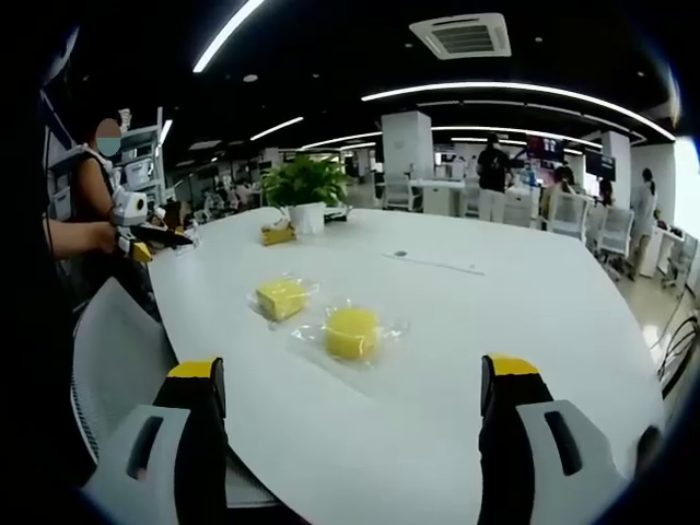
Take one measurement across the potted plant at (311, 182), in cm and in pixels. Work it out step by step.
True span: about 26.2 cm
Edges: (286, 209), (332, 162)
Span in pixels = sqrt((332 - 286)^2 + (209 - 162)^2) = 66 px
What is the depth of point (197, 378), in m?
0.074
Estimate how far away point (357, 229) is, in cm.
96.5
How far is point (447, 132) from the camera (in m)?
5.067
